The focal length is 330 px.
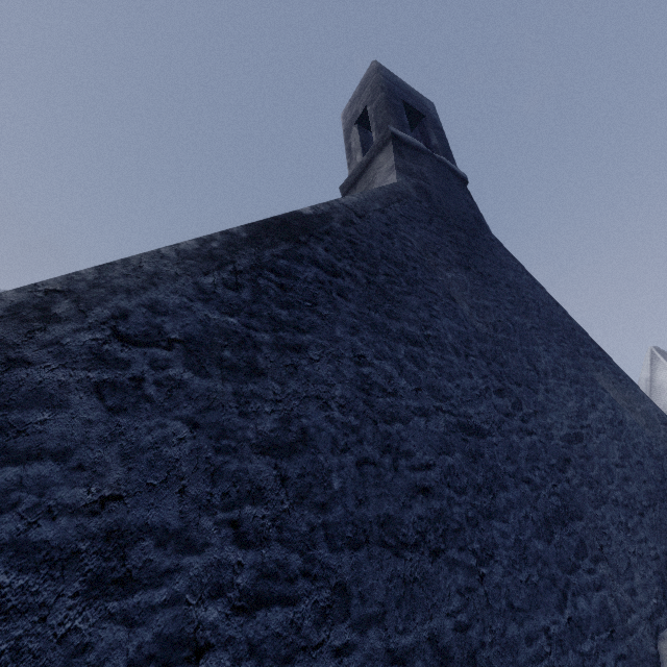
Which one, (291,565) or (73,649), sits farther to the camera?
(291,565)

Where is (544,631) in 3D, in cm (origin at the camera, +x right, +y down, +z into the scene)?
(155, 219, 246)

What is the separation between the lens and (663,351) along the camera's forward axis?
20656 millimetres

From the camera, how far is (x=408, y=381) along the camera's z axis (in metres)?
2.76

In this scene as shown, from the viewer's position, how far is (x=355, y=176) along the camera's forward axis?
226 inches

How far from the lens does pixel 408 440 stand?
2.48 metres

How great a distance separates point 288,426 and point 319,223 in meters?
1.85

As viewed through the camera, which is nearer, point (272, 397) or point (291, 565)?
point (291, 565)

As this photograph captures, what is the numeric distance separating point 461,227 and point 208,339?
418 centimetres

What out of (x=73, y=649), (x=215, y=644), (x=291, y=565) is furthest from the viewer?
(x=291, y=565)

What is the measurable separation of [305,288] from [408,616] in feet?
7.06

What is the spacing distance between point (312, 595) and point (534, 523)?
2297 mm

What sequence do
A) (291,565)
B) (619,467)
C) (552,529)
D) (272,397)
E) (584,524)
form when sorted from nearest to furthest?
(291,565), (272,397), (552,529), (584,524), (619,467)

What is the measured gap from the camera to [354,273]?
2973 mm

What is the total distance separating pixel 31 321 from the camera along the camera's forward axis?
1.47 m

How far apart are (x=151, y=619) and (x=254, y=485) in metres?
0.62

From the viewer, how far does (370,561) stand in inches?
75.0

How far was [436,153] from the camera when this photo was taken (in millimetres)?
6000

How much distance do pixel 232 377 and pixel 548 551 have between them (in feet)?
10.1

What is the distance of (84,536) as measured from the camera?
128 cm

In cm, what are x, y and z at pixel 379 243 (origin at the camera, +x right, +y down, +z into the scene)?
(48, -93, 344)

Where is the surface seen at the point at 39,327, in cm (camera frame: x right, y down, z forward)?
(-130, -3, 148)

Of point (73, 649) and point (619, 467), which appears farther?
point (619, 467)
